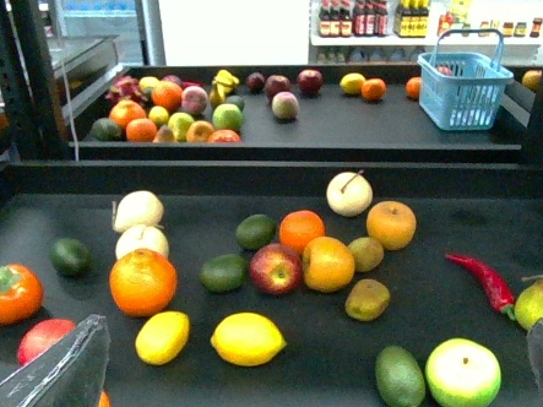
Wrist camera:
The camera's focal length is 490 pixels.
depth to the lemon ... 25 inches.
the lemon width across ... 3 inches.
